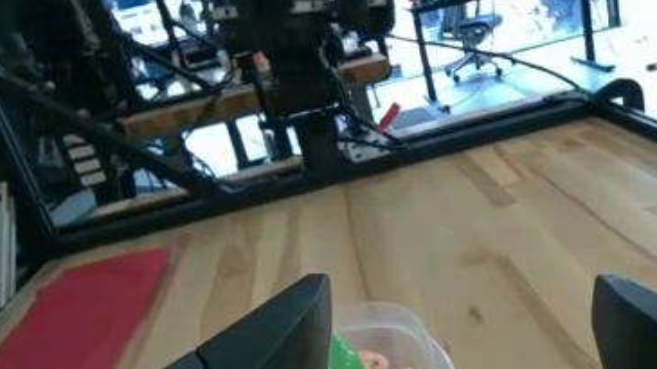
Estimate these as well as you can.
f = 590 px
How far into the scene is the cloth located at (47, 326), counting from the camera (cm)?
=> 55.6
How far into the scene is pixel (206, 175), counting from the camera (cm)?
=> 78.6
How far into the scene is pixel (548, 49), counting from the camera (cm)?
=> 432.9
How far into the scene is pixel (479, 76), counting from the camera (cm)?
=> 436.3
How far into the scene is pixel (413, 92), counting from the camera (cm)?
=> 433.8
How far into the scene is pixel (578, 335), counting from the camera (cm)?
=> 35.7
